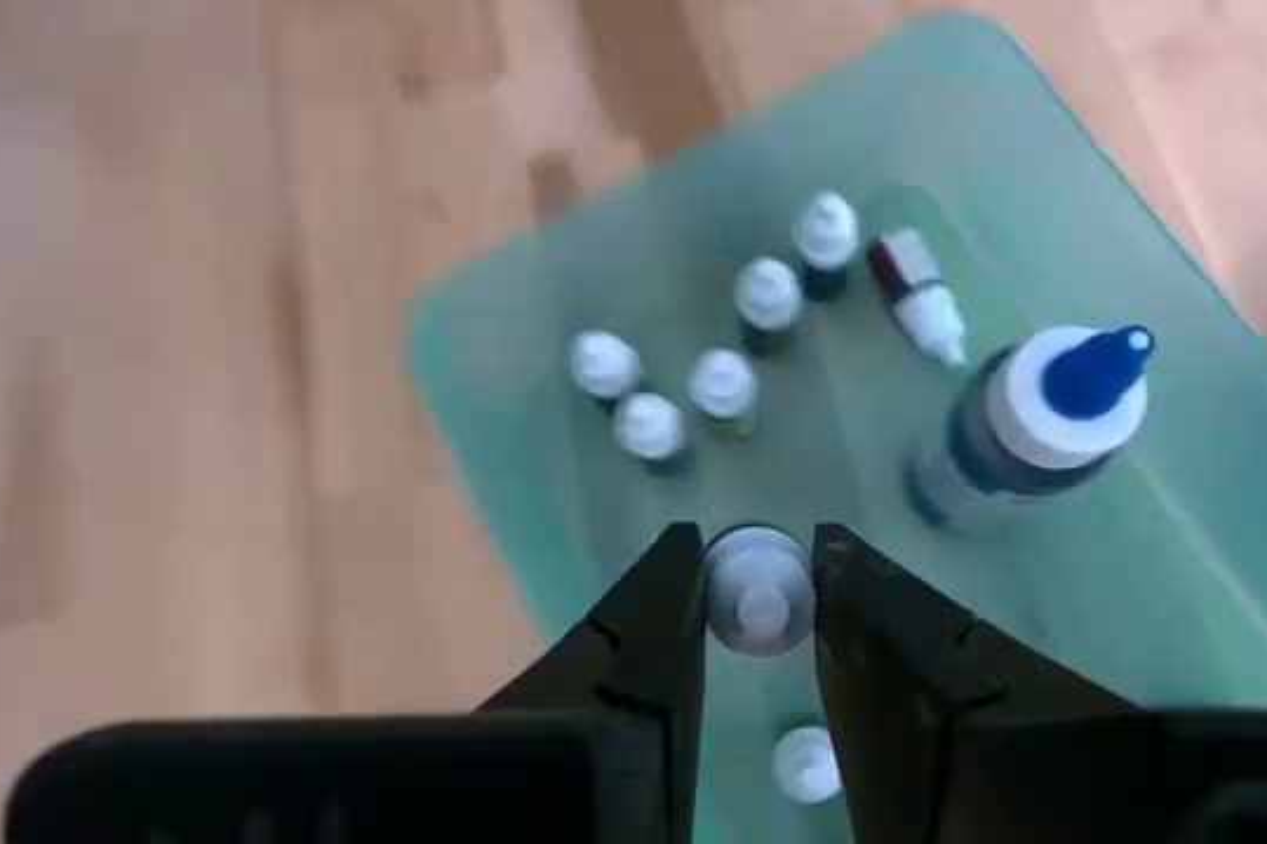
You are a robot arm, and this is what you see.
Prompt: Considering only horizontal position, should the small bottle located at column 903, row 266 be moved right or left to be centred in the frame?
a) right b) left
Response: b

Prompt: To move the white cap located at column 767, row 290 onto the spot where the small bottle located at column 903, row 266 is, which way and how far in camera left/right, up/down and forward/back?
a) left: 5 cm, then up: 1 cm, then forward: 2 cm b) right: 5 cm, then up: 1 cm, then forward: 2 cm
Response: b

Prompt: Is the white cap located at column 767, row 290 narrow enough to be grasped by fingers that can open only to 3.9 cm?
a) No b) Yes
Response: b

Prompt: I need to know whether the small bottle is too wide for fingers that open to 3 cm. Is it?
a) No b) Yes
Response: a

